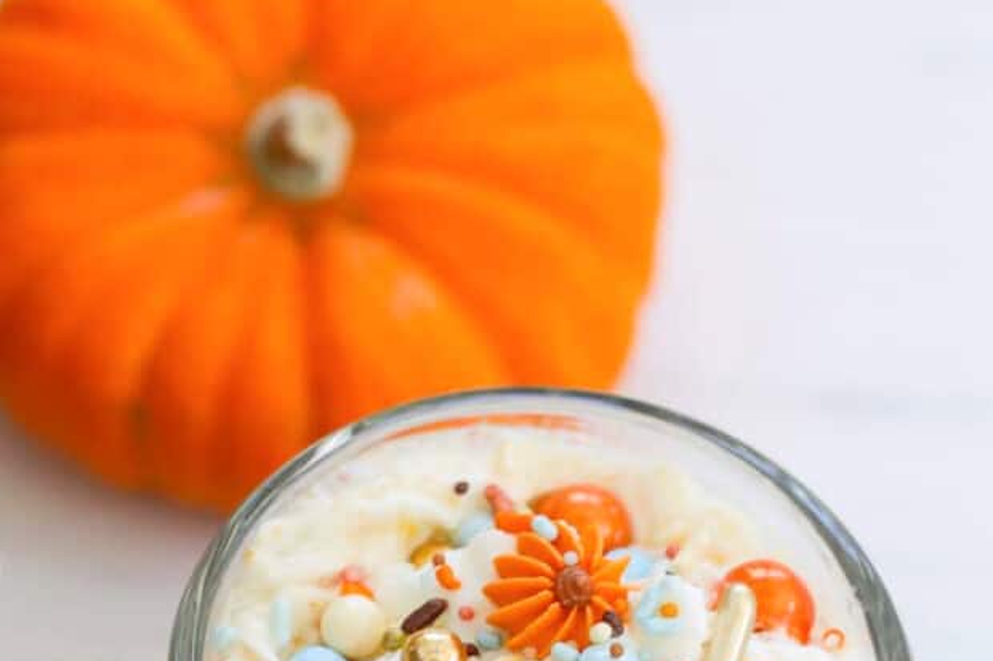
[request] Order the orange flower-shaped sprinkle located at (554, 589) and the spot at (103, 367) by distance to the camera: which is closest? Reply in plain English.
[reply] The orange flower-shaped sprinkle located at (554, 589) sits closer.
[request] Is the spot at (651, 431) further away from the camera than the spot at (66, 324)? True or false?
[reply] false
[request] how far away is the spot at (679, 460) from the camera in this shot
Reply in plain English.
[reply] I'd estimate 42.9 cm.
